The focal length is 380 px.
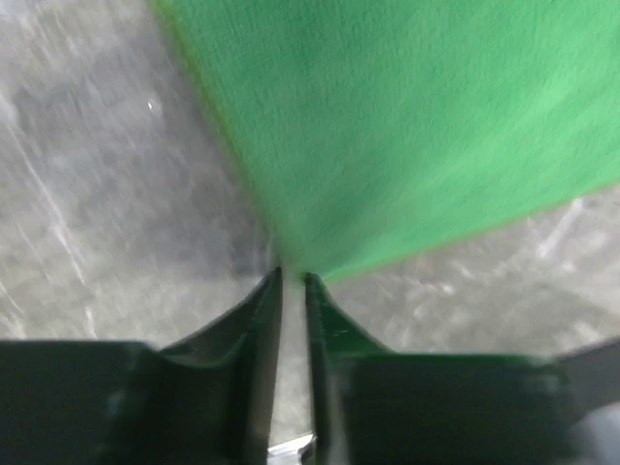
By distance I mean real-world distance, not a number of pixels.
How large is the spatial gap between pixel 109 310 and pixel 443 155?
14.0 cm

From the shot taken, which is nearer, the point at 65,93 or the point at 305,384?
the point at 65,93

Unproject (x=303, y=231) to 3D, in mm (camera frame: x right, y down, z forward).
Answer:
(-2, -1, 142)

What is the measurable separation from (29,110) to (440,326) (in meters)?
0.20

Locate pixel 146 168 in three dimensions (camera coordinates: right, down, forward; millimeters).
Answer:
(-49, -20, 115)

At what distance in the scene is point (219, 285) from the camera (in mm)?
153

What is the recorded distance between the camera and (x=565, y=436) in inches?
1.18

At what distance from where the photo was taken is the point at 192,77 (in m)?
0.10

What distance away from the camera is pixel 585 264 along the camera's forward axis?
190 mm

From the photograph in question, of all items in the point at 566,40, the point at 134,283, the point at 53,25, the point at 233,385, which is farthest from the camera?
the point at 134,283

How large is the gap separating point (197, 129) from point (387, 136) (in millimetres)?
59

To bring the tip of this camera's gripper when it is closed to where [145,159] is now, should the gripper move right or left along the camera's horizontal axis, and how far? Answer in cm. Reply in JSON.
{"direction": "left", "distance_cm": 4.3}

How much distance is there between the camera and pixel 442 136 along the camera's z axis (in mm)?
125

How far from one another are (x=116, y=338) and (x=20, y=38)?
118mm

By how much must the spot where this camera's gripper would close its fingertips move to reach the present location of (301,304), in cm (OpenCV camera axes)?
(0.3, 1.4, 2.1)

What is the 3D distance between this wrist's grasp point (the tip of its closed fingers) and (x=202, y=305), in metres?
0.04

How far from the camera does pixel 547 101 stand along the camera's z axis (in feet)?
0.40

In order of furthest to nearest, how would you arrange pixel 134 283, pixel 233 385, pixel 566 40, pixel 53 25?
pixel 134 283, pixel 566 40, pixel 53 25, pixel 233 385

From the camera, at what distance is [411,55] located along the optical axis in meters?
0.11

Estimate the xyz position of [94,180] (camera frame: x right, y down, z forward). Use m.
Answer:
(-0.065, -0.017, 0.114)

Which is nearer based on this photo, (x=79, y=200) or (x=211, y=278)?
(x=79, y=200)

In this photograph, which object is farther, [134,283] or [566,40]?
[134,283]

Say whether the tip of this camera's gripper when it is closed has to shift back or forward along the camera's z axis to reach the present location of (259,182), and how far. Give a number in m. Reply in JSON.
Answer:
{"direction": "back", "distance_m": 0.024}

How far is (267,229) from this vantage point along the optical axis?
139 millimetres

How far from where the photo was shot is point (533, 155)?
0.449ft

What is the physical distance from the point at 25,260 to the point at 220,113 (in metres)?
0.09
